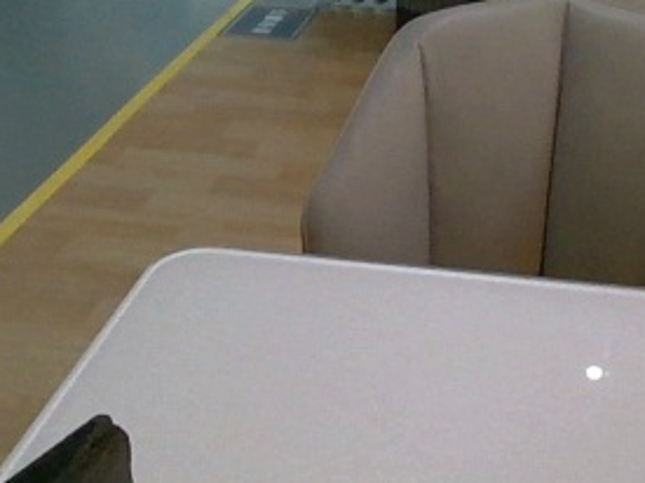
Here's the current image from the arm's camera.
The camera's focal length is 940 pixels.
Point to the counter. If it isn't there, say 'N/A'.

[615, 411]

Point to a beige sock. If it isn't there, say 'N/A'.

N/A

